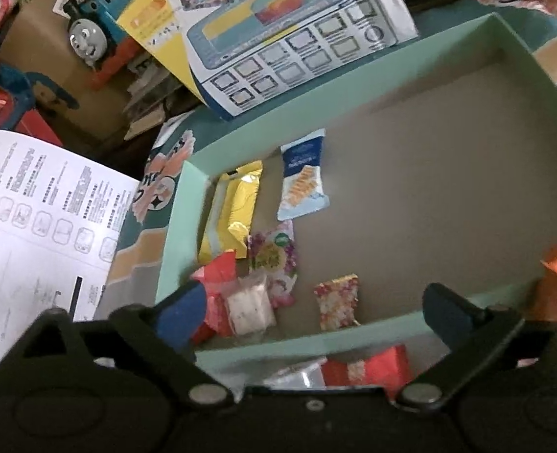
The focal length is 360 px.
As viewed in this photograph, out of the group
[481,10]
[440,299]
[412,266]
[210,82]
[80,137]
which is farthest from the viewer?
[80,137]

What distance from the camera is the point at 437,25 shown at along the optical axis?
36.1 centimetres

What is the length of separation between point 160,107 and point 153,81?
2.43 inches

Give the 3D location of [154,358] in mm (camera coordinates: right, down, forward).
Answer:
(-26, 28, 70)

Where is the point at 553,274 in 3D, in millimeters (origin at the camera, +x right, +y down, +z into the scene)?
(118, 24, 124)

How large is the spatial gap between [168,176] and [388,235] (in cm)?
38.0

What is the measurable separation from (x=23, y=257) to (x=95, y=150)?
439mm

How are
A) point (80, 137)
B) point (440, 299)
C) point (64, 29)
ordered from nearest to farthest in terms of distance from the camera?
point (440, 299) → point (64, 29) → point (80, 137)

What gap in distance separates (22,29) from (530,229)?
36.17 inches

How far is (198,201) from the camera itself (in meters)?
0.43

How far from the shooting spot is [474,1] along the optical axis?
1.108ft

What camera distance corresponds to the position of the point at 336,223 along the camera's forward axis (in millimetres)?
317

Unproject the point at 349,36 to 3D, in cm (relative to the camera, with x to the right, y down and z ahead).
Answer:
(8.2, -22.7, 38.9)

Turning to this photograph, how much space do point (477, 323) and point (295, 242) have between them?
0.25m

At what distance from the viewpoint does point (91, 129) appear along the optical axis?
0.81m

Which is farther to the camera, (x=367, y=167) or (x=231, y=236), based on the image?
(x=231, y=236)

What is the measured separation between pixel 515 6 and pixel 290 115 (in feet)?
0.97

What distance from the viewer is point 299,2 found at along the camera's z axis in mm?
352

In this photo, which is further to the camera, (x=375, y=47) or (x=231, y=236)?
(x=375, y=47)

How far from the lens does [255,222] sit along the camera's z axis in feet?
1.25

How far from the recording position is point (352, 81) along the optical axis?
1.068 ft

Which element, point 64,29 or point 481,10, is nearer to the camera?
point 481,10

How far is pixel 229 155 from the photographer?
1.367 feet
